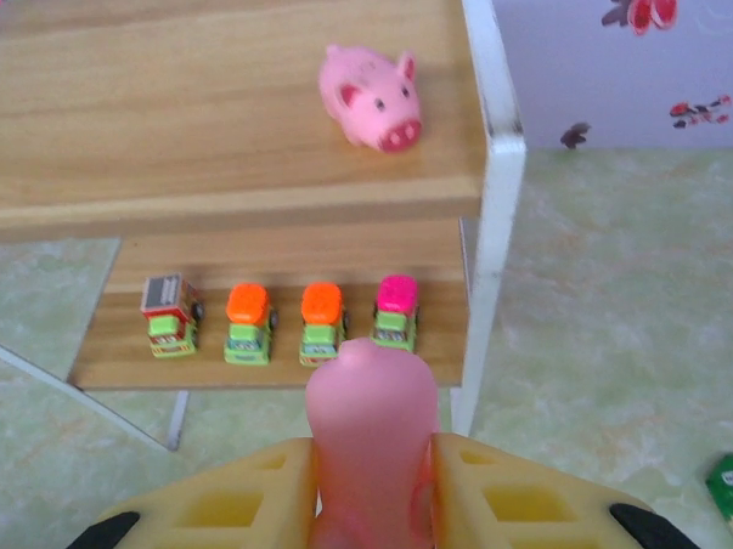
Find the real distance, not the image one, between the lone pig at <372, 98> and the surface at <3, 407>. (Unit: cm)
56.6 cm
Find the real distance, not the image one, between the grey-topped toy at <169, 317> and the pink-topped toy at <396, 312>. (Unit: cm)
15.6 cm
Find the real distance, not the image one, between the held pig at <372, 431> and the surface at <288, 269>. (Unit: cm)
29.7 cm
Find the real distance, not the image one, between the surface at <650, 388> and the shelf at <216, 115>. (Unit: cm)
45.1 cm
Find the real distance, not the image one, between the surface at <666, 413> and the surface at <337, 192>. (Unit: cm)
41.9 cm
